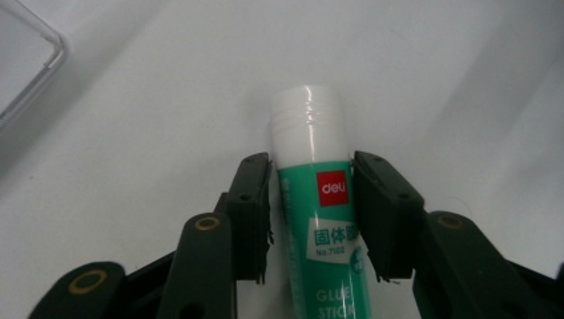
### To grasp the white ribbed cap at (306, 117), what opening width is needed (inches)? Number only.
0.8

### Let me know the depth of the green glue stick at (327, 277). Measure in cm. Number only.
7.7

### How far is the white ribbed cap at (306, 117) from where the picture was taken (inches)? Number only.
3.4

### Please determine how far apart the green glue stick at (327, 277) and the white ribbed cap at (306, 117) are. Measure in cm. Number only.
4.5

